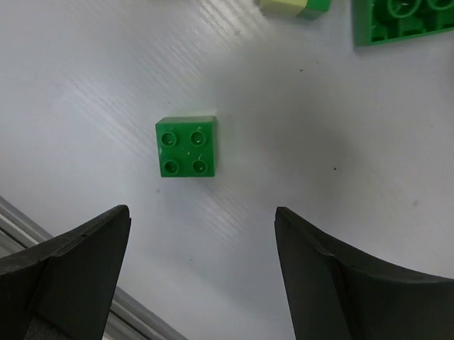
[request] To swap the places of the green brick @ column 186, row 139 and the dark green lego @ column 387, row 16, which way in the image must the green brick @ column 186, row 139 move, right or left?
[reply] right
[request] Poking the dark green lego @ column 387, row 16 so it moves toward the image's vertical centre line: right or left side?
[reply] right
